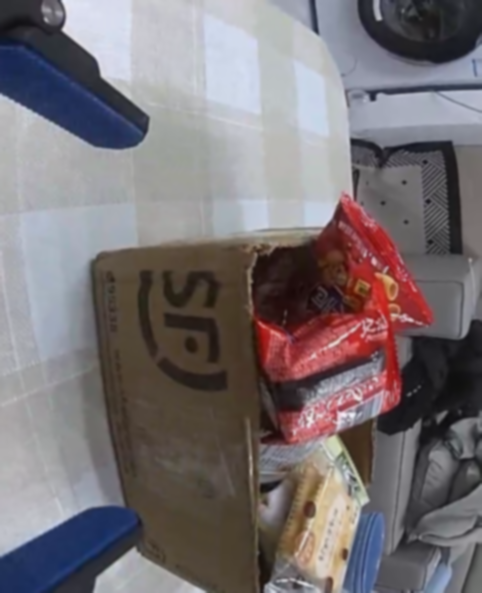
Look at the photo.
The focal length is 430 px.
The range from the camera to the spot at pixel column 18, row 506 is 23.3 centimeters.
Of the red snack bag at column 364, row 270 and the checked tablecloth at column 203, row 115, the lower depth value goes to the red snack bag.
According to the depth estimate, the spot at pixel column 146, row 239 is 33.5 centimeters from the camera.
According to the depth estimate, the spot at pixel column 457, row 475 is 209.0 centimeters from the camera.
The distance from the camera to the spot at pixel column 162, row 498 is 27.1 centimeters.
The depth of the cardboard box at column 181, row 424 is 24.8 centimeters.
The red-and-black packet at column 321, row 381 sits 21.9 centimeters from the camera.
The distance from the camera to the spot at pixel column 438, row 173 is 240.6 centimeters.
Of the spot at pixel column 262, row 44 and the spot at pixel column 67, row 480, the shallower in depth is the spot at pixel column 67, row 480.
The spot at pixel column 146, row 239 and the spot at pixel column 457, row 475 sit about 242.4 centimeters from each other.
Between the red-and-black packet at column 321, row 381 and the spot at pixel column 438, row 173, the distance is 261.0 centimeters.
